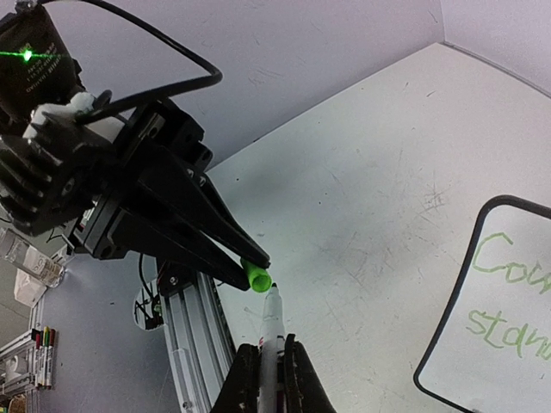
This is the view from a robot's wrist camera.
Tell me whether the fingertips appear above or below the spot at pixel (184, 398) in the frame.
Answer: Above.
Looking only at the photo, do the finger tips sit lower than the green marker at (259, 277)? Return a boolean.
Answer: True.
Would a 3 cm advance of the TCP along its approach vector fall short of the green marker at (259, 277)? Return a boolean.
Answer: True
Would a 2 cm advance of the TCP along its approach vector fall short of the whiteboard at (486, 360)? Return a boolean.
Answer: True
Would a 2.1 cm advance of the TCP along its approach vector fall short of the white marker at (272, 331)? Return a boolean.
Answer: False
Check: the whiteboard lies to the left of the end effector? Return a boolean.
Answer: False
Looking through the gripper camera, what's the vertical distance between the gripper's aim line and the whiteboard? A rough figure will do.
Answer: Down: 10 cm.
